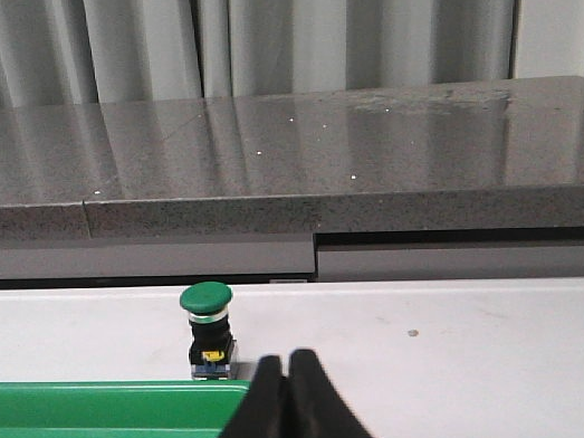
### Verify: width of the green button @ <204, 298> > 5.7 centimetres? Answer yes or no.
No.

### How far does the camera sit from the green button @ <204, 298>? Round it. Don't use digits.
Thirty-nine centimetres.

